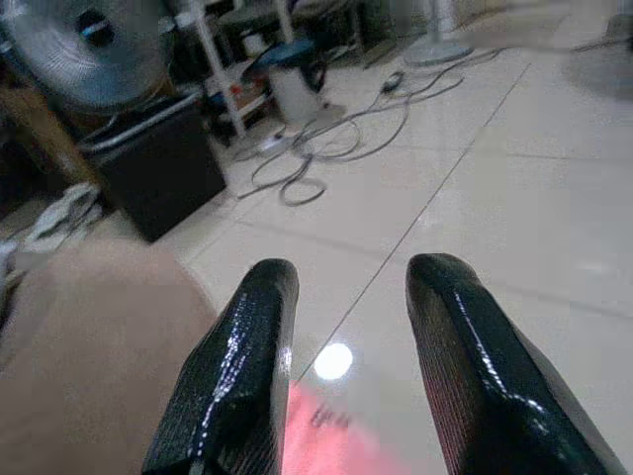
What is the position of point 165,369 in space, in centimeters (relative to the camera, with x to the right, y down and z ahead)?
(-14.3, 12.6, 38.7)

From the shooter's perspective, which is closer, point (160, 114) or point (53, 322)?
point (53, 322)

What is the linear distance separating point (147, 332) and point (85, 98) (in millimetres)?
1038

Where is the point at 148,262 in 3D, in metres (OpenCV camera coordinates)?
(-0.234, 0.035, 0.569)

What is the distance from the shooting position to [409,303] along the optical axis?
4.07 inches

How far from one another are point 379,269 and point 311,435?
0.644m

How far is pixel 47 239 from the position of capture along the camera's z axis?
146.5 cm

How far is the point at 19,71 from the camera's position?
1.148m

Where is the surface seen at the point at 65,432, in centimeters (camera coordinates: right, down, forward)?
(-20.4, 16.0, 33.4)

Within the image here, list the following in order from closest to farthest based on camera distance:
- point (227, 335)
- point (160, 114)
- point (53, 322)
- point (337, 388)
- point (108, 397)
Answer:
point (227, 335) → point (108, 397) → point (53, 322) → point (337, 388) → point (160, 114)

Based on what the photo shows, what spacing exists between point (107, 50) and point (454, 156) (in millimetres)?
1075

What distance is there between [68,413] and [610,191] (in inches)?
45.20

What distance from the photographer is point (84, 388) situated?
36.6cm

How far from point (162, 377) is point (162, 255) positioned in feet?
0.868

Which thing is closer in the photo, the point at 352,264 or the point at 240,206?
the point at 352,264

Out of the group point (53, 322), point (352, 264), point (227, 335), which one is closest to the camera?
point (227, 335)

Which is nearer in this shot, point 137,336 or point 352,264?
point 137,336

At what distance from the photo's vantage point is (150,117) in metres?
1.263

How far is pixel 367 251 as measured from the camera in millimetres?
1023

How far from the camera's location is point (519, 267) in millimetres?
876

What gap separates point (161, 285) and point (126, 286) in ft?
0.139

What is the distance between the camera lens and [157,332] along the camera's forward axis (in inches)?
16.93

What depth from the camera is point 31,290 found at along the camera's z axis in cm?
53.3
